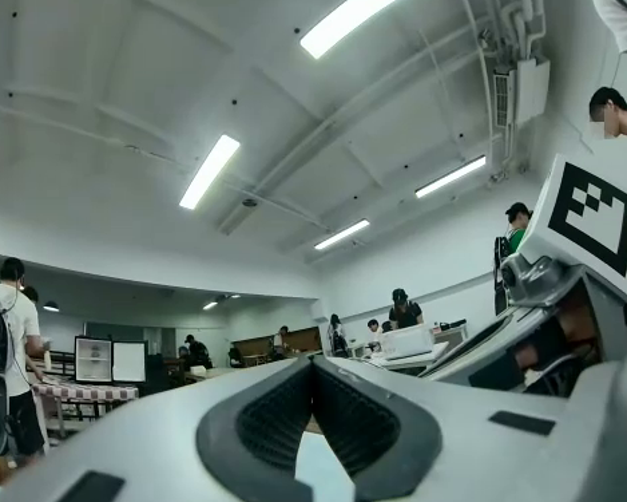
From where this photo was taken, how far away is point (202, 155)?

Around 2.49 meters.

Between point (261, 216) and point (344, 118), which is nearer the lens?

Point (344, 118).

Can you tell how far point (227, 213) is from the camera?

Around 3.45 meters.

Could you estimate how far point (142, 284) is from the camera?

Around 2.37 meters.

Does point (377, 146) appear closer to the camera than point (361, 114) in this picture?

Nope.

